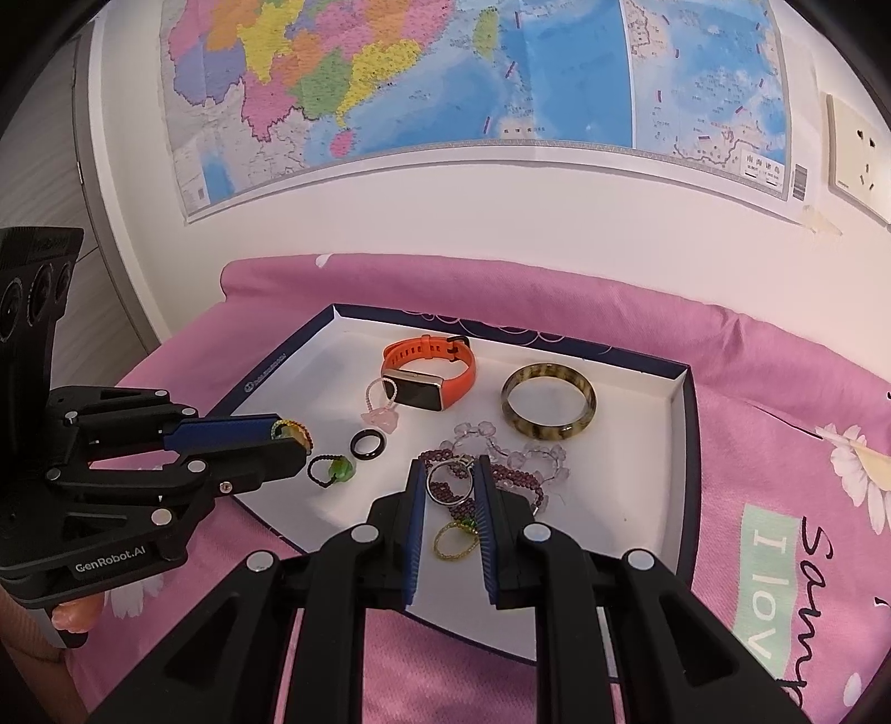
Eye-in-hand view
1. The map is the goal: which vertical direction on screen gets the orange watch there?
up
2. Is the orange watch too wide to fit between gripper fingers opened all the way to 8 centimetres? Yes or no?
No
